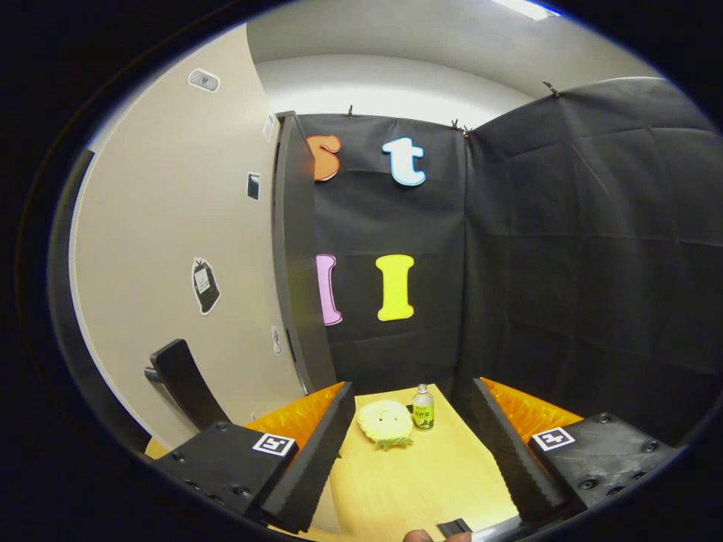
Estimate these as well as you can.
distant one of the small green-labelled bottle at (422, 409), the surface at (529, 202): The surface at (529, 202).
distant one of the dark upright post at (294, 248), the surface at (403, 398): The surface at (403, 398).
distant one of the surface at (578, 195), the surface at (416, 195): The surface at (416, 195).
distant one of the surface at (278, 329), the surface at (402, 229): The surface at (402, 229).
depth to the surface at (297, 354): 17 inches.
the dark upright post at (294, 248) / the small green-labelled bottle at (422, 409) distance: 23 inches.
